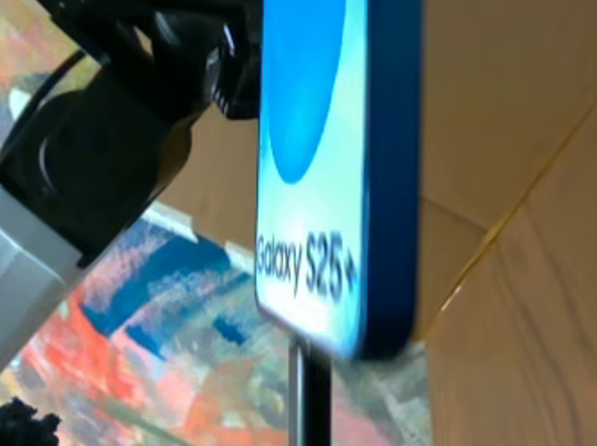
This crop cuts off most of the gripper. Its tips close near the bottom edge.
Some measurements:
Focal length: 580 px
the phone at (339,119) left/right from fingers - Right 0.4 cm
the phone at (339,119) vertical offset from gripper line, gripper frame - Up 5.1 cm
